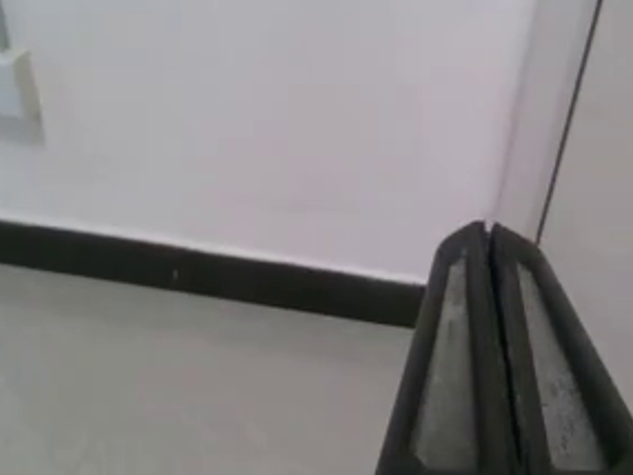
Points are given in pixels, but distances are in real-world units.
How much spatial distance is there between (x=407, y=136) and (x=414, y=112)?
0.033 meters

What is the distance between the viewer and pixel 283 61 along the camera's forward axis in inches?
33.71

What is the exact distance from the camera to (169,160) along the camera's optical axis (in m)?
0.956

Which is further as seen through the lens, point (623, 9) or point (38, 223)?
point (38, 223)

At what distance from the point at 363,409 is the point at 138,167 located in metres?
0.422

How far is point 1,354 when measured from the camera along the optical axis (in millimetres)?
971

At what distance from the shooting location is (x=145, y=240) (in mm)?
1022

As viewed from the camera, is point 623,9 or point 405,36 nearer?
point 623,9

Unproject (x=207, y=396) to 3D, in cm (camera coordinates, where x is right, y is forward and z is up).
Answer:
(-13.4, 92.0, -20.0)

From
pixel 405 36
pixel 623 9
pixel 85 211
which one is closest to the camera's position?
pixel 623 9

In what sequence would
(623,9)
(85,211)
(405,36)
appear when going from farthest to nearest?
(85,211) → (405,36) → (623,9)

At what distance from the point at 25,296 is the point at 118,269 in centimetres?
12.8

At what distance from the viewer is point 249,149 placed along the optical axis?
36.40 inches

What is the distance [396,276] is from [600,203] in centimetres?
45.3

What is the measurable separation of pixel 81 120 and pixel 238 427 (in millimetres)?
426

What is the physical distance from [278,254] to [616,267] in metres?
0.516

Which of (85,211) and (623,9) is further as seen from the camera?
(85,211)

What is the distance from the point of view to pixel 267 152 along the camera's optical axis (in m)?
0.921

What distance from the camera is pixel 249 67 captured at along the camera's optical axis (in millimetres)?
870

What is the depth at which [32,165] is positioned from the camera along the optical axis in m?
1.002

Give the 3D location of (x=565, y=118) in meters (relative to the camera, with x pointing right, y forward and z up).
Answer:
(0.183, 0.517, 0.088)

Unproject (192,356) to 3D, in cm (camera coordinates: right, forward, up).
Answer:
(-16.0, 96.9, -15.7)

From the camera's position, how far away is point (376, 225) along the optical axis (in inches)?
37.29
